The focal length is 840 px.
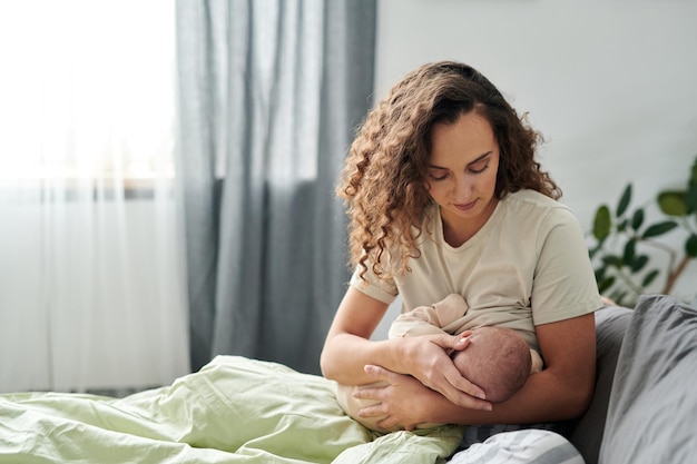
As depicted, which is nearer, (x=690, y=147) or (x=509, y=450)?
(x=509, y=450)

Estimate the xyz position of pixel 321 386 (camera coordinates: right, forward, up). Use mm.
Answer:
(-60, 1844, -339)

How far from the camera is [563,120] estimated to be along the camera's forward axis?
3244 mm

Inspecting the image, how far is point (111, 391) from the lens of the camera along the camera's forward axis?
3.08 m

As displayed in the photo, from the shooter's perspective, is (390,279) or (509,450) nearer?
(509,450)

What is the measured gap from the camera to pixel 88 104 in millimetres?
2904

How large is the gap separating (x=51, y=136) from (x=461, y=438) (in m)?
1.95

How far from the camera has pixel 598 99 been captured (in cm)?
326

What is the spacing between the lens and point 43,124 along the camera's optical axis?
9.48ft

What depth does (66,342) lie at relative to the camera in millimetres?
2994

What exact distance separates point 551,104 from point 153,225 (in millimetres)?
1567

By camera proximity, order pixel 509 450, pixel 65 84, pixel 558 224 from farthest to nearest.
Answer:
1. pixel 65 84
2. pixel 558 224
3. pixel 509 450

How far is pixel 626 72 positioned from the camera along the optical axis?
3260mm

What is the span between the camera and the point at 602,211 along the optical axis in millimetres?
3117

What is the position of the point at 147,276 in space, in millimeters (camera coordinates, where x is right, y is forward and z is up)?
(-726, 3041, -161)

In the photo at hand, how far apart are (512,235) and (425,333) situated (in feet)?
0.83

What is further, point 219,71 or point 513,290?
point 219,71

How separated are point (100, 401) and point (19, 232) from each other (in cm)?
139

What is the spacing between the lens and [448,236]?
173cm

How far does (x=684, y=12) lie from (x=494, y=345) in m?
2.33

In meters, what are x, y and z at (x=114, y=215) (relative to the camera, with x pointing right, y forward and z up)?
(-0.83, 2.98, 0.06)

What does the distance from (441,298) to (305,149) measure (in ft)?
4.72

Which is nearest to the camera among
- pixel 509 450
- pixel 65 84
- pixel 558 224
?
pixel 509 450
